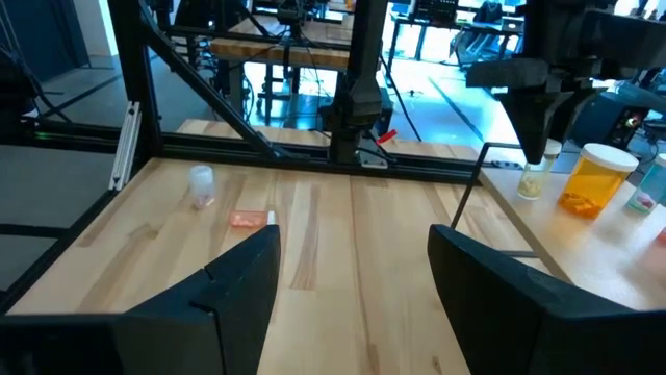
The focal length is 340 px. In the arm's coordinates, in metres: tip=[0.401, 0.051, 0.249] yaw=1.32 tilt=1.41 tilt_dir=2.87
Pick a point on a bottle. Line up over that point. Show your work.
Bottle: at (537, 171)
Where the gripper would land: below the image
Error right in the image ≈ 0.214 m
Error up in the image ≈ 0.225 m
Image right, in the arm's axes = (cos(yaw), sin(yaw)) = (cos(1.32), sin(1.32)) = (0.248, 0.969)
Image up, in the arm's axes = (-sin(yaw), cos(yaw)) = (-0.969, 0.248)
Move = error right × image right + error up × image up = 0.214 × (0.248, 0.969) + 0.225 × (-0.969, 0.248) = (-0.165, 0.263) m
New position = tip + move = (0.401, 0.051) + (-0.165, 0.263) = (0.236, 0.314) m
Length of the move = √((-0.165)² + 0.263²) = 0.310 m
Already lined up (within 0.02 m)? 0.310 ≥ 0.02, so no
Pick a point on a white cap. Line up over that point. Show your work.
White cap: at (605, 155)
Where the gripper would land: below the image
Error right in the image ≈ 0.253 m
Error up in the image ≈ 0.201 m
Image right, in the arm's axes = (cos(yaw), sin(yaw)) = (cos(1.32), sin(1.32)) = (0.248, 0.969)
Image up, in the arm's axes = (-sin(yaw), cos(yaw)) = (-0.969, 0.248)
Move = error right × image right + error up × image up = 0.253 × (0.248, 0.969) + 0.201 × (-0.969, 0.248) = (-0.132, 0.295) m
New position = tip + move = (0.401, 0.051) + (-0.132, 0.295) = (0.269, 0.346) m
Length of the move = √((-0.132)² + 0.295²) = 0.323 m
Already lined up (within 0.02 m)? 0.323 ≥ 0.02, so no
